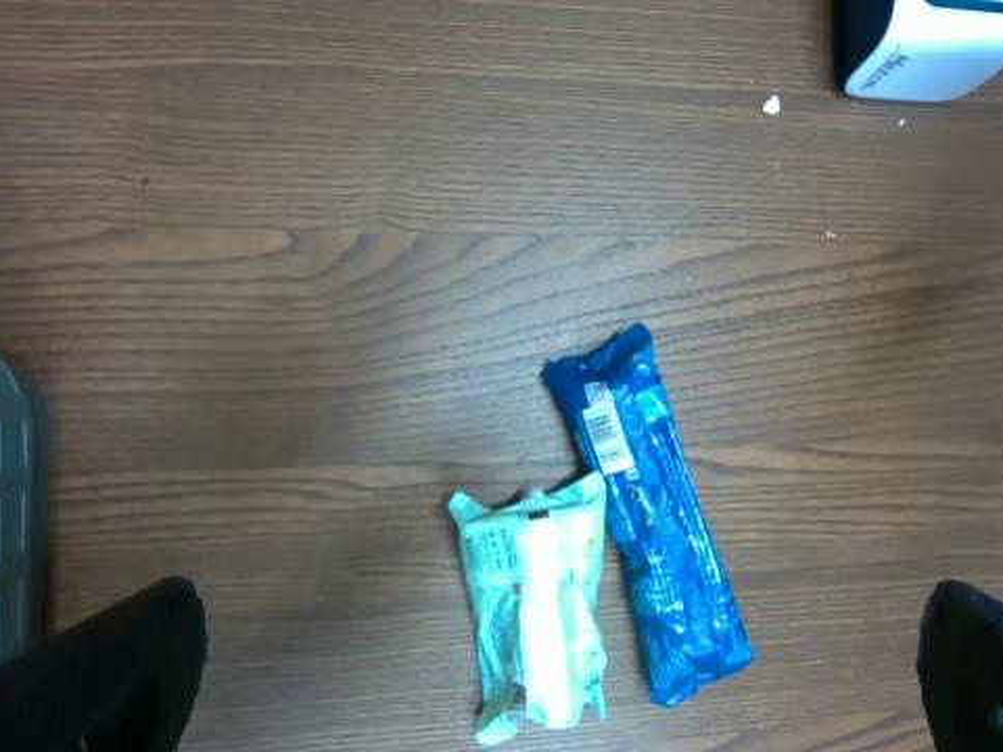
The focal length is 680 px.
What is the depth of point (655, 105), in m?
0.392
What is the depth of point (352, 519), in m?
0.351
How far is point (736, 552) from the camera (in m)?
0.390
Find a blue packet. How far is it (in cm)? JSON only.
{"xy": [607, 387], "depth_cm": 35.1}
